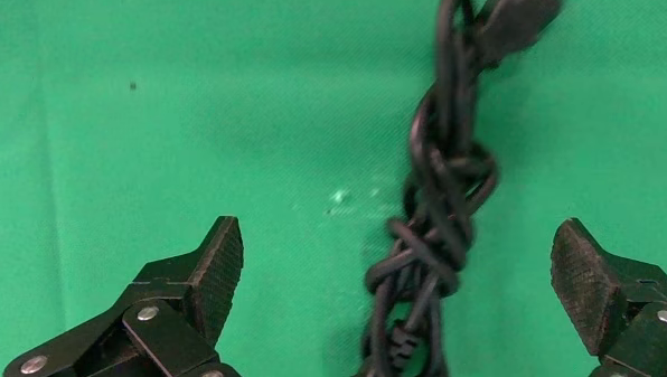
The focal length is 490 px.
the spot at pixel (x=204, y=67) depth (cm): 23.1
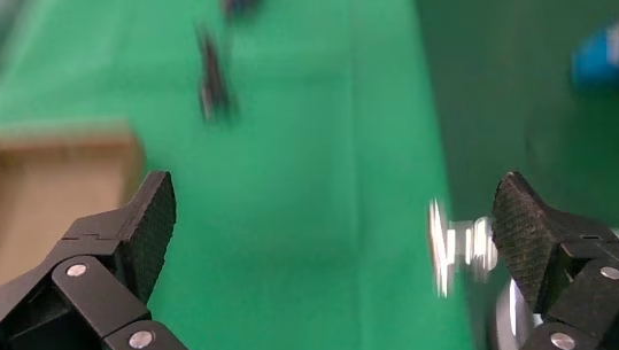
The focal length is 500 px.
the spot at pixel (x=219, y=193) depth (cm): 56.5
